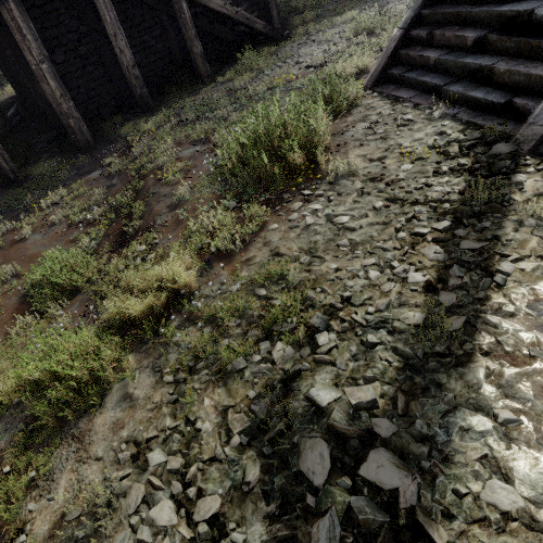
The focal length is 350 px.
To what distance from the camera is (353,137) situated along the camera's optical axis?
18.1ft

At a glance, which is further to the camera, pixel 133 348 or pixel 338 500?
pixel 133 348

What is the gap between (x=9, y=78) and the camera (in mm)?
15643

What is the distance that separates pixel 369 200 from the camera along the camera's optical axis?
13.5 feet

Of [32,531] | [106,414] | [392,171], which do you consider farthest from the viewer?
[392,171]

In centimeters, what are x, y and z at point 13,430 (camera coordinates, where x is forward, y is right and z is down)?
(295, -236, 146)

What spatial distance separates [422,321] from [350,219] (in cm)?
158

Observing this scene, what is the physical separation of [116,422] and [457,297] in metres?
2.87

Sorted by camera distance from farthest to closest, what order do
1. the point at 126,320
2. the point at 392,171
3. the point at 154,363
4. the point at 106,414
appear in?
1. the point at 392,171
2. the point at 126,320
3. the point at 154,363
4. the point at 106,414

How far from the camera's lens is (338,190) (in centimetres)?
446

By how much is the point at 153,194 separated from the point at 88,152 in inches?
228

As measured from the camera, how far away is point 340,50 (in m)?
9.27

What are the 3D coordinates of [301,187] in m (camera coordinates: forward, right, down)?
(4.69, 0.38, -1.11)

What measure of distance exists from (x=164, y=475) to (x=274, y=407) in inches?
34.5

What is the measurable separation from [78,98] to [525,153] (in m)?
13.0

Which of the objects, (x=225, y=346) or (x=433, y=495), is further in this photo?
(x=225, y=346)

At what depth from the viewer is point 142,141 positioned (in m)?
9.17

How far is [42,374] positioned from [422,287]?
3.41 metres

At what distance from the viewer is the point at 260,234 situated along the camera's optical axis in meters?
4.19

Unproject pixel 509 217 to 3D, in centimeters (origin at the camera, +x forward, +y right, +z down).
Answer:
(333, 212, -48)

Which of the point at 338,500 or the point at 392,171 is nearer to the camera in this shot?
the point at 338,500

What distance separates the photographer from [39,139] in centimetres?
1222

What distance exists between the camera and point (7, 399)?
323cm
